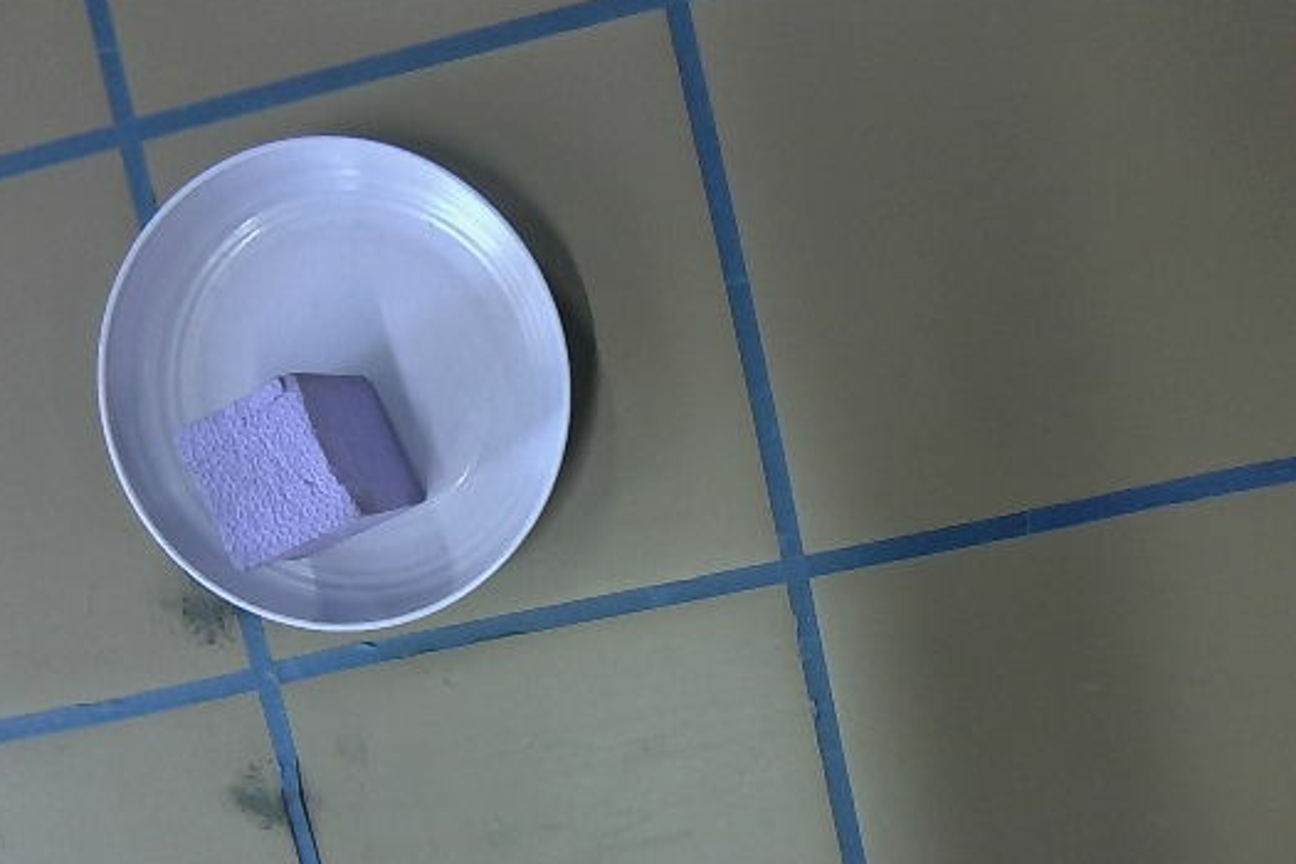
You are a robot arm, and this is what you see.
### For a 13 cm opening, is the purple block near column 299, row 467 narrow enough?
A. No
B. Yes
B

